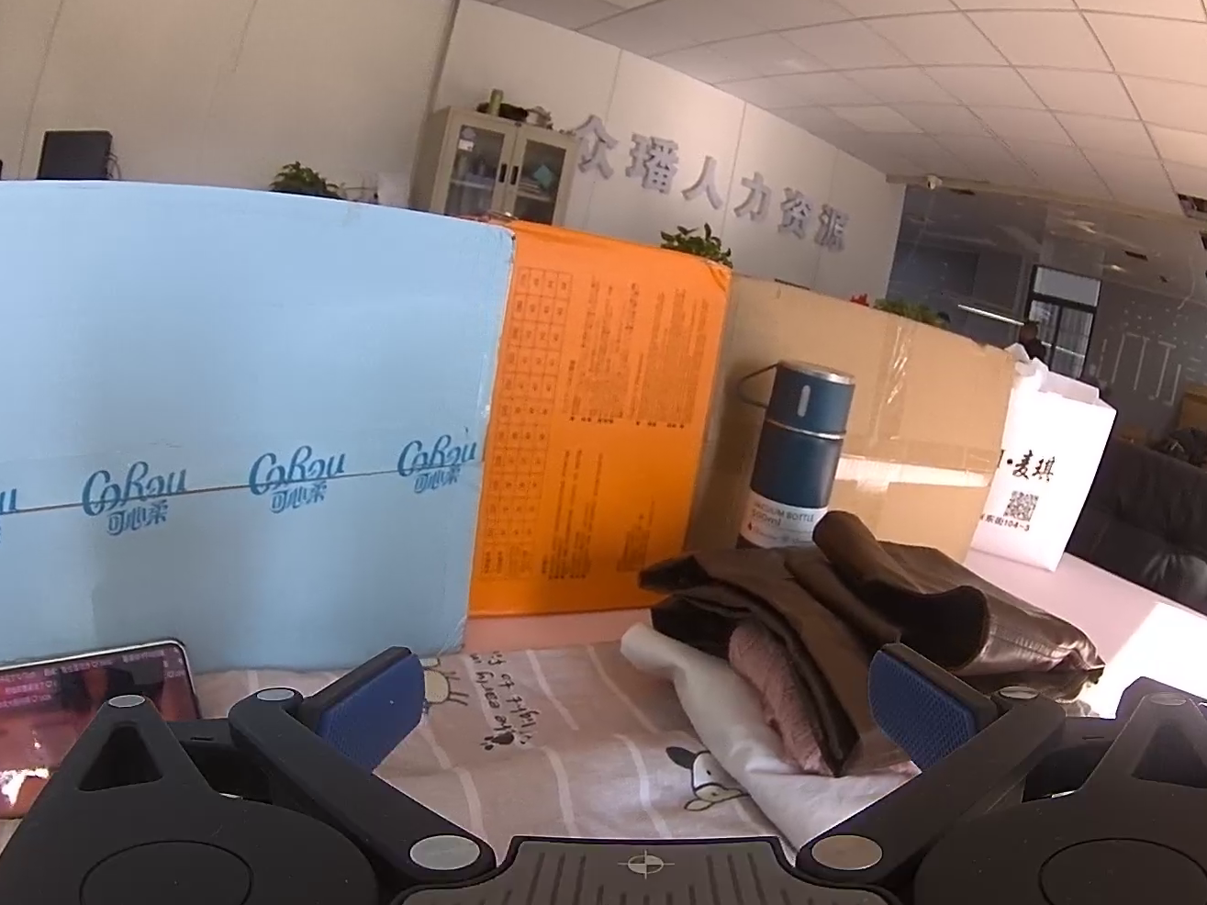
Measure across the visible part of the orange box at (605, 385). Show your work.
Real size ≈ 28.0 cm
Edges: (583, 611), (620, 240)
Size in pixels = √((620 - 583)² + (611 - 240)²) = 373 px
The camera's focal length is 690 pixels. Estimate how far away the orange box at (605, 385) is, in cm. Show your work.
Distance = focal length × real size / size in pixels = 690 × 28.0 / 373 = 51.8 cm
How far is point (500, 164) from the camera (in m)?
3.366
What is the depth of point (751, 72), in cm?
389.4
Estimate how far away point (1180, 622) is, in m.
0.746
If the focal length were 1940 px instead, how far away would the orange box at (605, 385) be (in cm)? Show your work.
Distance = focal length × real size / size in pixels = 1940 × 28.0 / 373 = 145.6 cm
